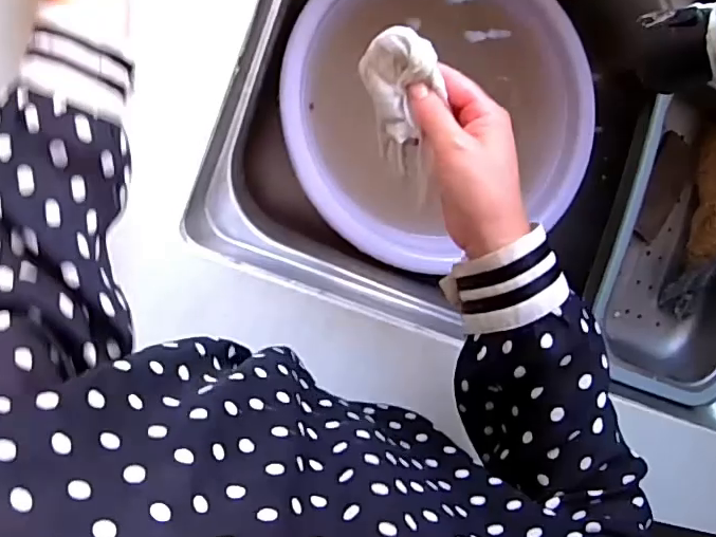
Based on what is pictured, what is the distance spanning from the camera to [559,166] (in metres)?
0.678

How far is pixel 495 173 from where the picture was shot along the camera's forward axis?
0.376 m

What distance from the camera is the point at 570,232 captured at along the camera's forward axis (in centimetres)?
67.2

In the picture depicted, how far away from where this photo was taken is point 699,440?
0.619 m

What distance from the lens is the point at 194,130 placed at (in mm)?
477

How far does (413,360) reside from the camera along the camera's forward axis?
0.544 metres

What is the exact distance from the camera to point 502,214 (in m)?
0.379
